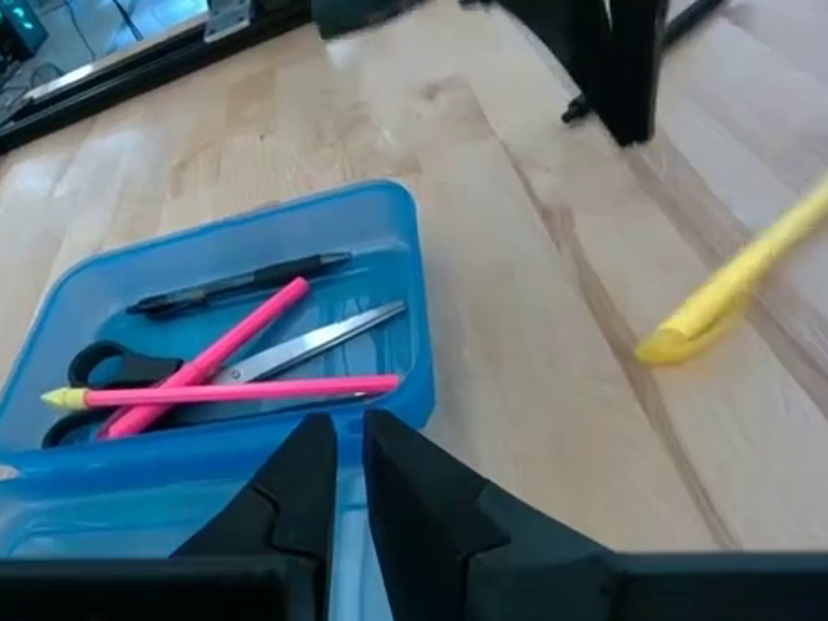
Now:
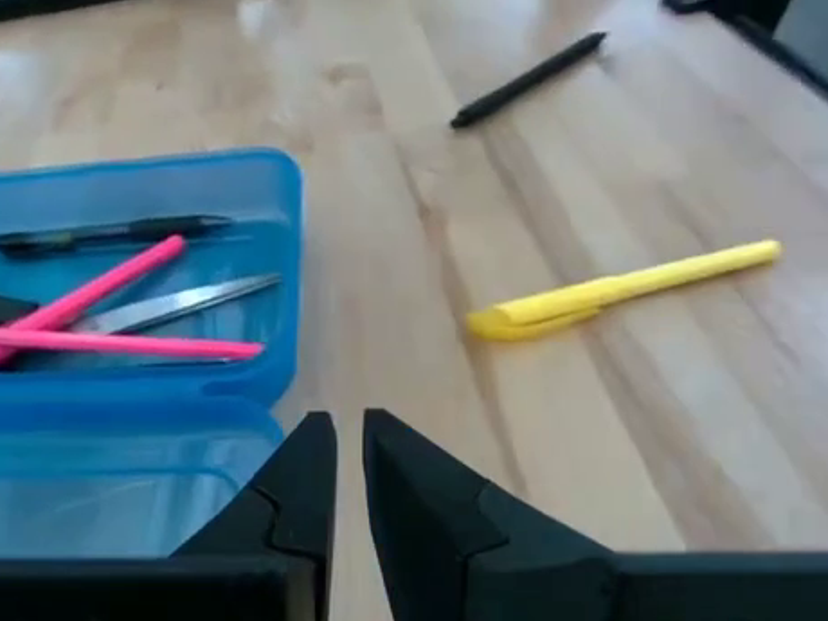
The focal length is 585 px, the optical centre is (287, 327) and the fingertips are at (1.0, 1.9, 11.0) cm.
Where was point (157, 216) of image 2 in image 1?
[279, 262]
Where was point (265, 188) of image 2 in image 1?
[377, 217]
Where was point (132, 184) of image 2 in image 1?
[250, 235]
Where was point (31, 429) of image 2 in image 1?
[191, 479]
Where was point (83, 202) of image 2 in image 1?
[210, 259]
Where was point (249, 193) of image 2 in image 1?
[362, 225]
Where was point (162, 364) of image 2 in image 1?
[302, 405]
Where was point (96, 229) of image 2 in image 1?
[225, 282]
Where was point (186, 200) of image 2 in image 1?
[304, 242]
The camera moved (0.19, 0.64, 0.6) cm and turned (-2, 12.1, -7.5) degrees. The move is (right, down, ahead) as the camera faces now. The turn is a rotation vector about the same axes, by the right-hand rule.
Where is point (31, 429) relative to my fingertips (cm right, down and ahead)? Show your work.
In image 1: (191, 479)
Lens distortion: small
Without the rotation = (191, 479) rotated by (2, -12.1, 7.5) degrees = (40, 443)
Parallax in y = 443 - 429 = 14 px
Pixels from centre = 443 - 327 = 116 px
Depth = (focal length * move down - pixels from centre * move ahead) / parallax = (585 * 0.64 - 116 * 0.6) / 14 = (374.4 - 69.6) / 14 = 304.8 / 14 = 21.8 cm
Right of the camera = (x - centre x) * depth / focal length = (31 - 287) * 21.8 / 585 = -9.5 cm
Down from the camera = (y - centre y) * depth / focal length = (429 - 327) * 21.8 / 585 = 3.8 cm
From the fingertips = (right, down, depth) - fingertips = (-9.5, 3.8, 21.8) - (1.0, 1.9, 11.0) = (-10.5, 1.9, 10.8) cm
Is that point where the fingertips would close? no
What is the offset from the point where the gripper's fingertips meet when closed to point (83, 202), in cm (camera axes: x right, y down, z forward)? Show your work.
In image 1: (210, 259)
Lens distortion: small
Without the rotation = (210, 259) rotated by (2, -12.1, 7.5) degrees = (90, 216)
Parallax in y = 216 - 202 = 14 px
Pixels from centre = 216 - 327 = -111 px
Depth = (focal length * move down - pixels from centre * move ahead) / parallax = (585 * 0.64 - (-111) * 0.6) / 14 = (374.4 - (-66.6)) / 14 = 441 / 14 = 31.5 cm
Right of the camera = (x - centre x) * depth / focal length = (83 - 287) * 31.5 / 585 = -11.0 cm
Down from the camera = (y - centre y) * depth / focal length = (202 - 327) * 31.5 / 585 = -6.7 cm
From the fingertips = (right, down, depth) - fingertips = (-11.0, -6.7, 31.5) - (1.0, 1.9, 11.0) = (-12.0, -8.6, 20.5) cm
Is that point where the fingertips would close? no
